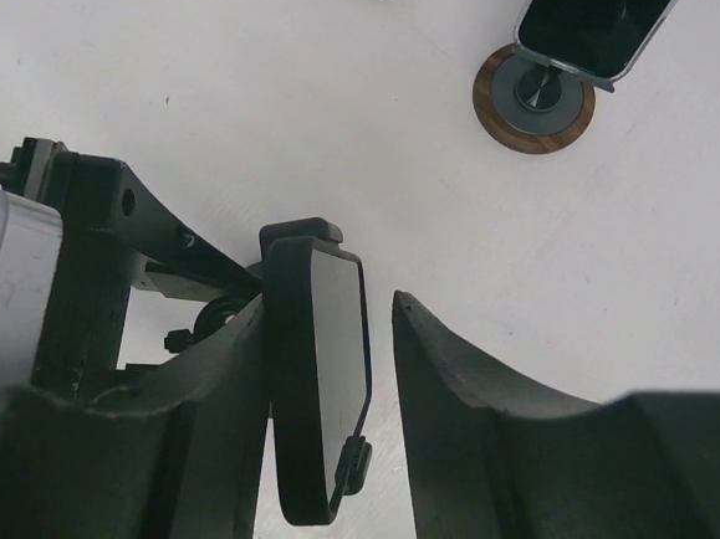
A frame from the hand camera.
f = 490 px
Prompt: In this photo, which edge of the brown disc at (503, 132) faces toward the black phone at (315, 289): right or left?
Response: left

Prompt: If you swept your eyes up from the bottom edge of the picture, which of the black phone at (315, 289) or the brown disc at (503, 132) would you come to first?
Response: the black phone

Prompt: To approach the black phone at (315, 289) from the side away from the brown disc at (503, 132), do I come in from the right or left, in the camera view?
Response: left

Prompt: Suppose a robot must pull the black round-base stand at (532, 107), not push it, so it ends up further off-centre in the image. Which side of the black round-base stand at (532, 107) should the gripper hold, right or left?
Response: right

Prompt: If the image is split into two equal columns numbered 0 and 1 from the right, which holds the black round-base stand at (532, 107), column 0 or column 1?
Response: column 0

